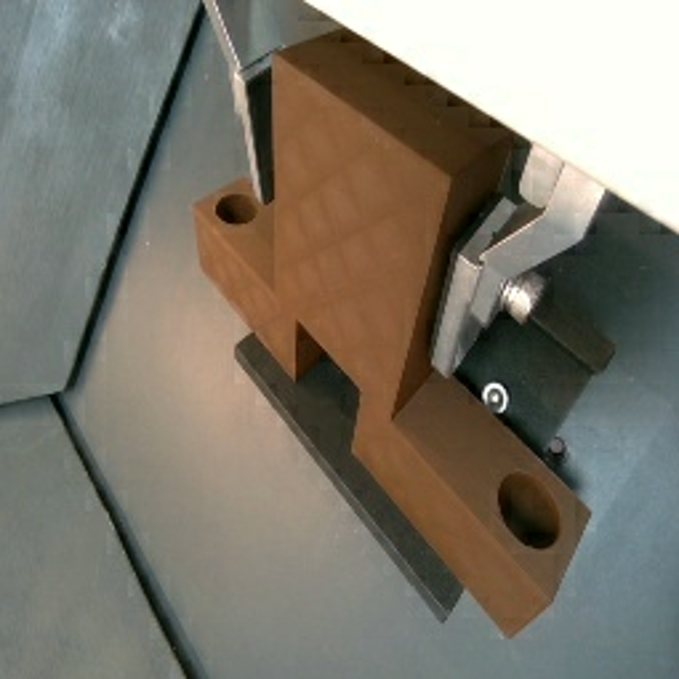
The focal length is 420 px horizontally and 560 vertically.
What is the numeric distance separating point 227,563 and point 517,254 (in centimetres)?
20.5

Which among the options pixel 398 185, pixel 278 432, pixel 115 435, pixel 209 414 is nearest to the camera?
pixel 398 185

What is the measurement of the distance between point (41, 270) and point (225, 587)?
20.6 centimetres

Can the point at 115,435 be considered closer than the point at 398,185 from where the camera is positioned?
No

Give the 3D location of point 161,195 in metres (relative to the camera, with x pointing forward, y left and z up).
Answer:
(0.274, 0.119, 0.072)

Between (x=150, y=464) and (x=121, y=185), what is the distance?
0.141 metres

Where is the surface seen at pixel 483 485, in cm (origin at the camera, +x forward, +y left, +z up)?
(13.3, -4.6, -3.5)

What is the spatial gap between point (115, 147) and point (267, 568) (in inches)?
8.69

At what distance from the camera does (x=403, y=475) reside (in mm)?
146

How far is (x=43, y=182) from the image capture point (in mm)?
268

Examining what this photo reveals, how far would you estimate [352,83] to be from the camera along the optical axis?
109 mm

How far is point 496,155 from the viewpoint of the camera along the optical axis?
10.6cm

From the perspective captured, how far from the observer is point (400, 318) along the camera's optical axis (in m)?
0.119

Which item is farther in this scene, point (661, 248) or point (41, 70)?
point (41, 70)

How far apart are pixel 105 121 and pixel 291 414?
205mm

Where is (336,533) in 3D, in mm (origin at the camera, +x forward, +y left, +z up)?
(202, 1, -71)

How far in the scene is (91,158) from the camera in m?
0.268

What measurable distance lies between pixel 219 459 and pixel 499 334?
0.530ft

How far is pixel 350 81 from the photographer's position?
0.110 meters

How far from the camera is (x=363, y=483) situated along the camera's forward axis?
16.1 centimetres

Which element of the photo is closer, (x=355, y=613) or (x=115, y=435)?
(x=355, y=613)

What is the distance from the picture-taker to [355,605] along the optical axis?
0.196 m

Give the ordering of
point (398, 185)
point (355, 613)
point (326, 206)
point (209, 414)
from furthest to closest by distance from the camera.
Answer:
point (209, 414), point (355, 613), point (326, 206), point (398, 185)
